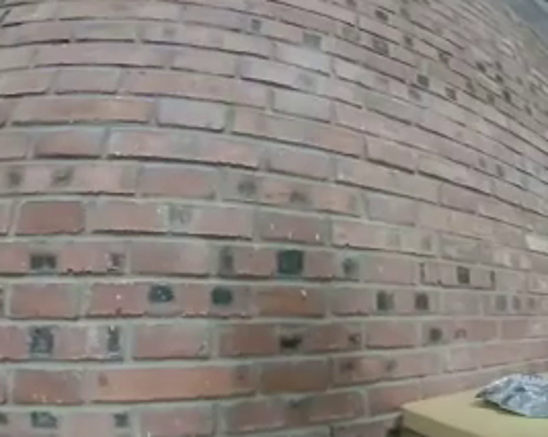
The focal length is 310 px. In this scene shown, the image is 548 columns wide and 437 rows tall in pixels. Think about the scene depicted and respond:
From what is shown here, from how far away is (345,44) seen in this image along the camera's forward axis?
665 millimetres

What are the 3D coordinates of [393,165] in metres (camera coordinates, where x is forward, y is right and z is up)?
(0.594, 0.226, 0.113)

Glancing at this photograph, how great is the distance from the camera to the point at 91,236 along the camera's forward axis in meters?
0.434

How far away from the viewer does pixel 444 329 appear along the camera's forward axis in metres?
0.512

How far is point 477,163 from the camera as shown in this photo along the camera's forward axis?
670 mm

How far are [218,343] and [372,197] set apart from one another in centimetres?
36.5

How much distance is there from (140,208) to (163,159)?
83 millimetres

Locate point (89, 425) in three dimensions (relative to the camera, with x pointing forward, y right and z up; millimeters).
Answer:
(348, -273, -260)

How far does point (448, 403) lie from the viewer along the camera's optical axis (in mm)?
408

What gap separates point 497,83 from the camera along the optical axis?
31.93 inches

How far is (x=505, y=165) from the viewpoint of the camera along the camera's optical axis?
0.705m

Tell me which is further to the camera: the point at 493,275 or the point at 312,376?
the point at 493,275

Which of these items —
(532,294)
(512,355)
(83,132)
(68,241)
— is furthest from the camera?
(532,294)

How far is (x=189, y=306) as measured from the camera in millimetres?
431

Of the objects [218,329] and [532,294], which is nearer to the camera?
[218,329]

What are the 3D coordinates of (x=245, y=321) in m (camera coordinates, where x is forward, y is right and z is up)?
(0.441, -0.046, -0.147)

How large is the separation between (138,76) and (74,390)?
48.7cm

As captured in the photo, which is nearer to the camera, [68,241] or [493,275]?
[68,241]

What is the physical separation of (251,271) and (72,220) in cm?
27.0

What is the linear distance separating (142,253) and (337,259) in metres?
0.298

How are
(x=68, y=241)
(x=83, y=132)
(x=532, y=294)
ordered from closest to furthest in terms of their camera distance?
(x=68, y=241) → (x=83, y=132) → (x=532, y=294)

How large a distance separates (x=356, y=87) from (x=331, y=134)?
0.461ft

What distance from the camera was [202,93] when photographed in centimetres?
54.2
